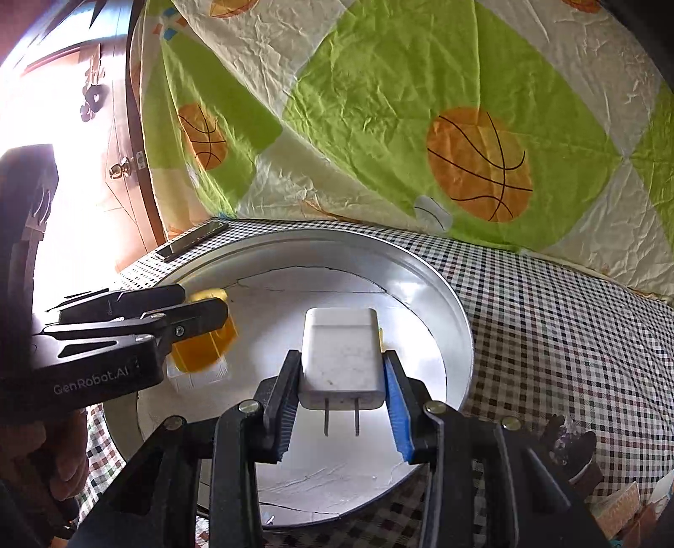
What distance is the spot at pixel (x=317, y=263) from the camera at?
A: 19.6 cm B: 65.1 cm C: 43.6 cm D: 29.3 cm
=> D
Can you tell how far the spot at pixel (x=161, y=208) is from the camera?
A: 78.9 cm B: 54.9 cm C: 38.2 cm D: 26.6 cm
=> B
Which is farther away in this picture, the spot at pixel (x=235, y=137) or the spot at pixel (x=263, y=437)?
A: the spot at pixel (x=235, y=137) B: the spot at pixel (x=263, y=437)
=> A
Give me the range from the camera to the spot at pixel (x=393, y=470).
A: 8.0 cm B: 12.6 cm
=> B
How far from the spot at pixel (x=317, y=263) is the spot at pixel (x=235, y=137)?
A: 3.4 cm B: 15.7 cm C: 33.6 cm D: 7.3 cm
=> C
